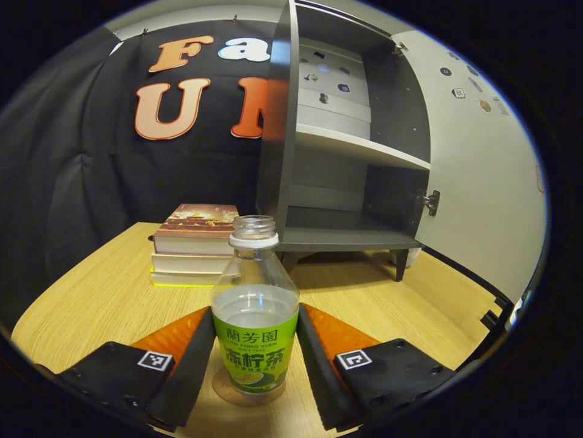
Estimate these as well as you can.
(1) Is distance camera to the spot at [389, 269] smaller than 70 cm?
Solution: yes
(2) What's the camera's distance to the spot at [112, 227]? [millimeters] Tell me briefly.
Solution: The distance from the camera to the spot at [112, 227] is 588 mm.
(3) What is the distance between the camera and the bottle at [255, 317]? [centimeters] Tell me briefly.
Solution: The bottle at [255, 317] lies at roughly 10.1 cm from the camera.
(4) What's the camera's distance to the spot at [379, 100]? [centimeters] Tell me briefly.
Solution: The spot at [379, 100] has a depth from the camera of 50.4 cm.
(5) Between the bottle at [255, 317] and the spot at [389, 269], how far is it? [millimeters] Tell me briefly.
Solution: As the crow flies, the spot at [389, 269] to the bottle at [255, 317] is 500 mm.
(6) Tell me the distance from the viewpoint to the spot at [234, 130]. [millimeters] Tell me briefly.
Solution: Relative to the camera, the spot at [234, 130] sits at a depth of 603 mm.
